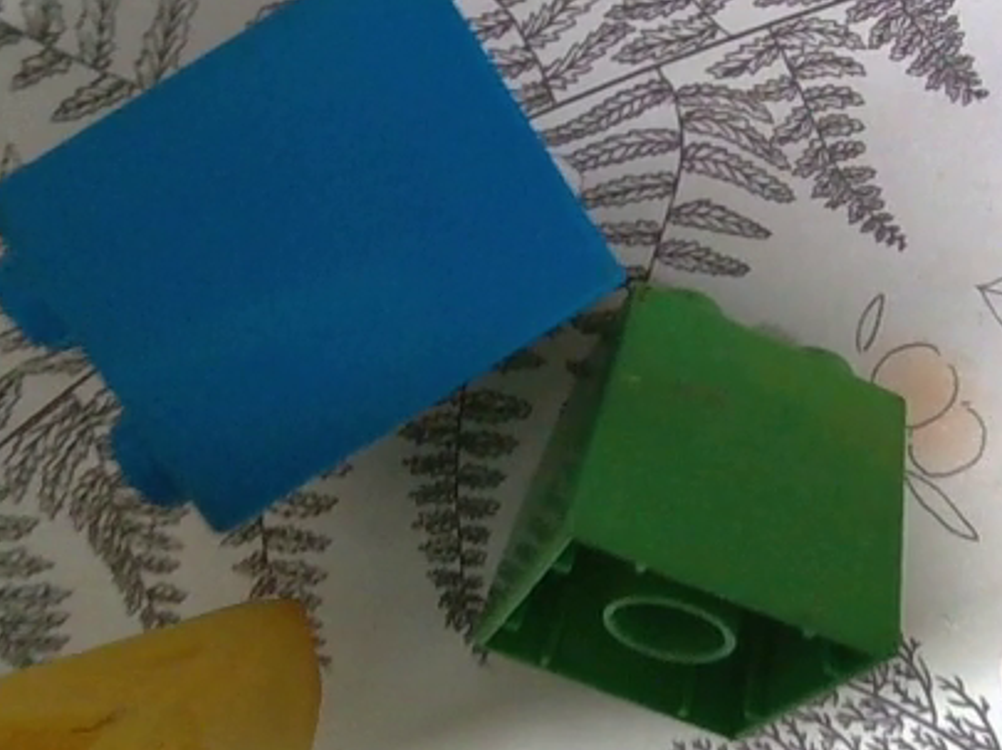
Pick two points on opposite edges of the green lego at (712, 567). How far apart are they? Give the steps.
Actual size ≈ 4.2 cm
Opposite edges: (660, 710), (794, 348)
Size in the image = sqrt((794 - 660)^2 + (710 - 348)^2) = 386 px
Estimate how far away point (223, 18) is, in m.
0.101
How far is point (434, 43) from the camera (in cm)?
7.3
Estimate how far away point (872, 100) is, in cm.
11.0
